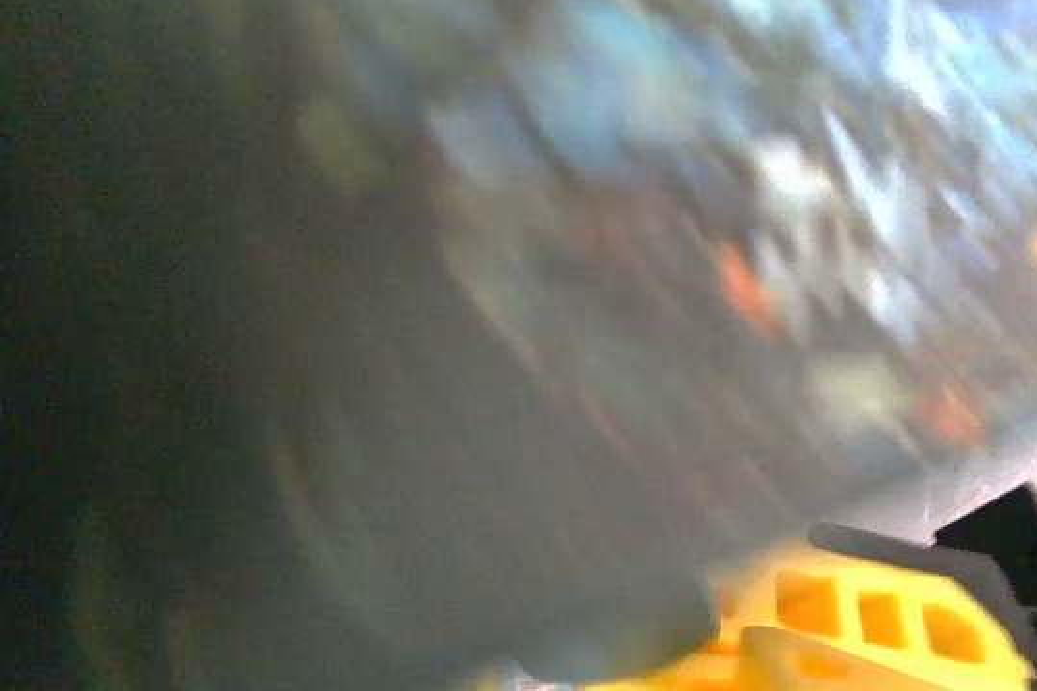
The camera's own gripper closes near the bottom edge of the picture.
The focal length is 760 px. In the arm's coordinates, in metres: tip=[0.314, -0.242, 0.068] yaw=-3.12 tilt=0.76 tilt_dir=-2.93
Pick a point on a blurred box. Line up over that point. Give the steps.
Blurred box: at (580, 210)
Going straight down, the gripper lands at: (412, 520)
Error right in the picture ≈ 0.042 m
Error up in the picture ≈ 0.048 m
Picture right, in the arm's axes = (cos(yaw), sin(yaw)) = (cos(-3.12), sin(-3.12)) = (-1.000, -0.022)
Picture up, in the arm's axes = (-sin(yaw), cos(yaw)) = (0.022, -1.000)
Move = error right × picture right + error up × picture up = 0.042 × (-1.000, -0.022) + 0.048 × (0.022, -1.000) = (-0.041, -0.049) m
Goal = tip + move = (0.314, -0.242) + (-0.041, -0.049) = (0.273, -0.291) m
Distance to move = √((-0.041)² + (-0.049)²) = 0.064 m
Lined up to begin with (within 0.02 m)? 0.064 ≥ 0.02, so no
